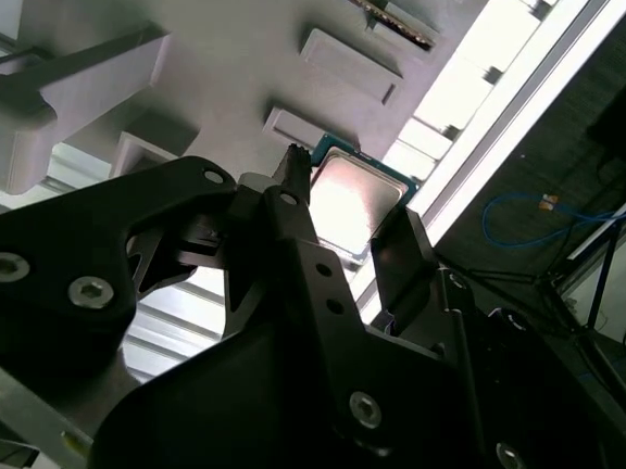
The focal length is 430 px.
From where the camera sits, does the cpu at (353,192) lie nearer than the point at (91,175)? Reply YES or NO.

YES

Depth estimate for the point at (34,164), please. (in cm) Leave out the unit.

13.2

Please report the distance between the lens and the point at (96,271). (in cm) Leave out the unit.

7.1

